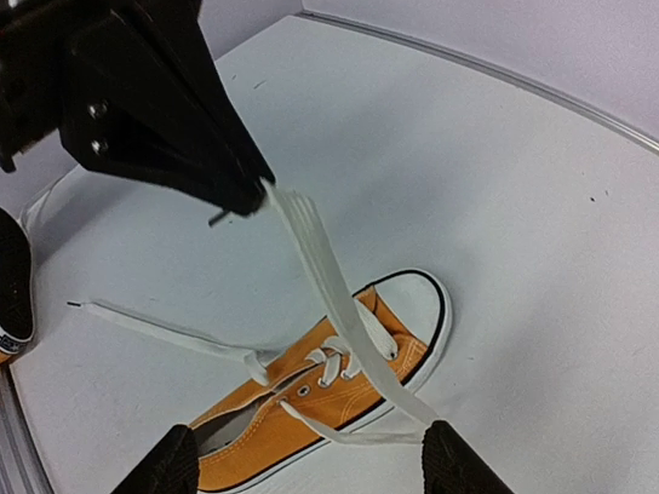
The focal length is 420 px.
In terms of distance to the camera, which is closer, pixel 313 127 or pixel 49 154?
pixel 313 127

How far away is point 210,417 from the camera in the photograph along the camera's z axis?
27.0 cm

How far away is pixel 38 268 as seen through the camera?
0.477 metres

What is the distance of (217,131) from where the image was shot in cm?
12.0

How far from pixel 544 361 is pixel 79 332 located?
0.460 meters

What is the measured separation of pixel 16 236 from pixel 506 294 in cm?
61.1

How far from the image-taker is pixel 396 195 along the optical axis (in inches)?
16.32

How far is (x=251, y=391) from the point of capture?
10.77 inches

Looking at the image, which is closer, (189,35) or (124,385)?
(189,35)

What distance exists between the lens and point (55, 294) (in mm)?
442

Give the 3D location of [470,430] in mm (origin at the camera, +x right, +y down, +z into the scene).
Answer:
(105, 136, 278)

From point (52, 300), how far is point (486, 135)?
554 mm

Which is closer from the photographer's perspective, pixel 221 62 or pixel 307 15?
pixel 221 62

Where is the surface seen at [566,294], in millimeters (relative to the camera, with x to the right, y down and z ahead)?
(202, 42, 317)

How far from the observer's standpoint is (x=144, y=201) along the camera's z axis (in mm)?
495

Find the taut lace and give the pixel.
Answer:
(338, 298)

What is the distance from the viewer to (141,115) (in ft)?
0.373

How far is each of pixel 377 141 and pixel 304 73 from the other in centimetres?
20.0
